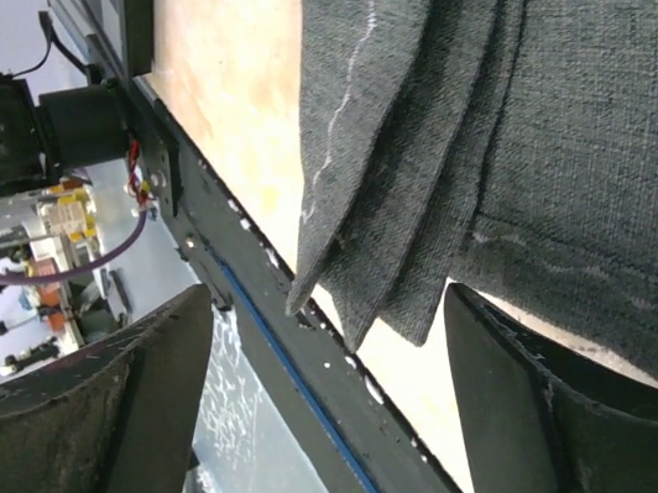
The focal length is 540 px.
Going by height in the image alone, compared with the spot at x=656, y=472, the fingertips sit higher.
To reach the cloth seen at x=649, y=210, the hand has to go right.
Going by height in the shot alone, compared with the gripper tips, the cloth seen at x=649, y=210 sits higher.
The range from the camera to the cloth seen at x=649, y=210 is 10.7 cm.
